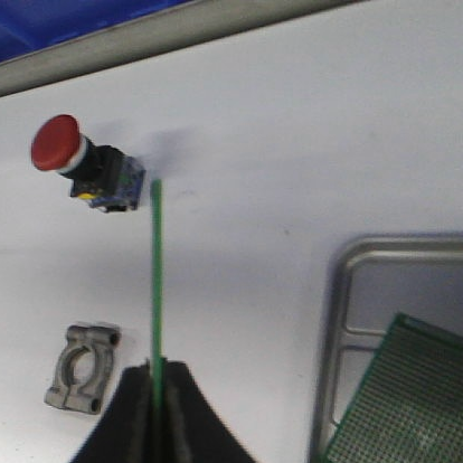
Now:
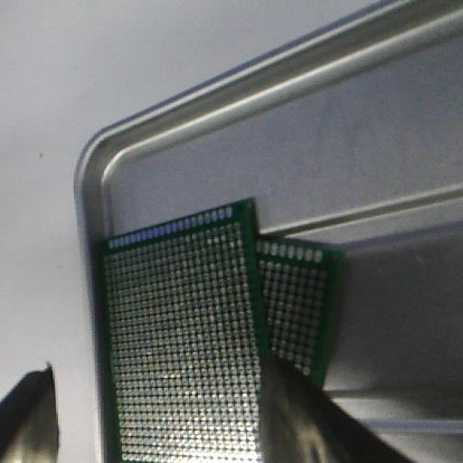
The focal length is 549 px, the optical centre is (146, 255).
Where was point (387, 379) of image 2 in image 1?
out of view
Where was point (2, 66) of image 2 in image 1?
[266, 158]
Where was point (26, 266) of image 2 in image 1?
[248, 307]
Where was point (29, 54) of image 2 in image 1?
[295, 159]
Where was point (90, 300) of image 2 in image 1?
[320, 349]
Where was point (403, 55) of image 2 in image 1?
out of view
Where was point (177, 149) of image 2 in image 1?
[424, 267]
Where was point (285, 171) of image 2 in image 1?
out of view
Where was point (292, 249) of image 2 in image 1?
out of view
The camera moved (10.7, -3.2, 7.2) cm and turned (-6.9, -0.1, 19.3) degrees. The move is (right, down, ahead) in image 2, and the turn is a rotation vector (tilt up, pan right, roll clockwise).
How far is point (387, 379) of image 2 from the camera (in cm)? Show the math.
Same point in image 1: out of view, so can't triangulate
Depth: about 13.3 cm
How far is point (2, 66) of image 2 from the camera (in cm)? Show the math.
Same point in image 1: (266, 158)
Lens distortion: small
Without the rotation = (266, 158) rotated by (6.9, 0.1, -19.3) degrees = (220, 53)
Disparity in x = 220 - 2 = 218 px
Pixels from centre = 220 - 146 = 74 px
Depth = (focal length * move right - pixels from centre * move ahead) / disparity = (549 * 10.7 - 74 * 7.2) / 218 = (5874.3 - 532.8) / 218 = 5341.5 / 218 = 24.5 cm
